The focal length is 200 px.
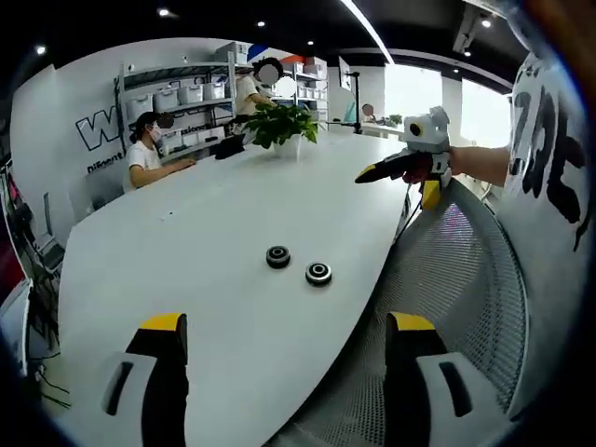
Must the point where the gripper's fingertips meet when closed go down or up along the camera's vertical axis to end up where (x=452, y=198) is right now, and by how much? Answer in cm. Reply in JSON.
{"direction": "up", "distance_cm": 10.7}

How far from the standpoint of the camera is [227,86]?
2036mm

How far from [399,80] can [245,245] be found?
216.74 inches

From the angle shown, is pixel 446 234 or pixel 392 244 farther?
pixel 392 244

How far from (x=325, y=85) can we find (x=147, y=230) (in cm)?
474.3

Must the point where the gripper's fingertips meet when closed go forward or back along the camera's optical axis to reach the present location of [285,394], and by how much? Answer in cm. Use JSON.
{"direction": "forward", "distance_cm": 5.3}

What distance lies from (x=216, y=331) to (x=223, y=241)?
21.6 cm

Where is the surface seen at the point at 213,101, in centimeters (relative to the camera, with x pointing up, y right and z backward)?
(149.5, -96.6, -184.6)

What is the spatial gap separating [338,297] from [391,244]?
184mm

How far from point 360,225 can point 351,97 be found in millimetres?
5168

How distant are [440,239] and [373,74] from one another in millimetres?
5583

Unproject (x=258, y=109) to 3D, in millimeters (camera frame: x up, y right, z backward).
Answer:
(586, -183, -846)

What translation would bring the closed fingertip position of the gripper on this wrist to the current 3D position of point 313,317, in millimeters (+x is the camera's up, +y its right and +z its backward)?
(-70, 22, -144)

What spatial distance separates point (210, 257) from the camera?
1.222 feet

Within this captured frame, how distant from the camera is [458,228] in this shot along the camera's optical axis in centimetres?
21.5

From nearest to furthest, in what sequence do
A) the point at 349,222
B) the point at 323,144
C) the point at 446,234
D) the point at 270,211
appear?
1. the point at 446,234
2. the point at 349,222
3. the point at 270,211
4. the point at 323,144

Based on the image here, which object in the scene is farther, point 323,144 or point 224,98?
point 224,98

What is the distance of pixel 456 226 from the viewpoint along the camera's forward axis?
0.726 ft

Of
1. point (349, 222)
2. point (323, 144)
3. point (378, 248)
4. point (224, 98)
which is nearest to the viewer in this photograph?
point (378, 248)

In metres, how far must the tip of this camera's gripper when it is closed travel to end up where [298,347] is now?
0.145

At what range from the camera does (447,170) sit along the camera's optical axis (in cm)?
25.9

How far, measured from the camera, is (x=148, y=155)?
3.310ft

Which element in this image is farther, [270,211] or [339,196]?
[339,196]

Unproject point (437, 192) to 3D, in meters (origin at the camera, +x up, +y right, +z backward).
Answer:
(0.057, 0.234, -0.259)

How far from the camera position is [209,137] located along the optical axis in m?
2.289

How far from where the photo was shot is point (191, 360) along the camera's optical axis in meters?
0.197

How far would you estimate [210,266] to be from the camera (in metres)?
0.351
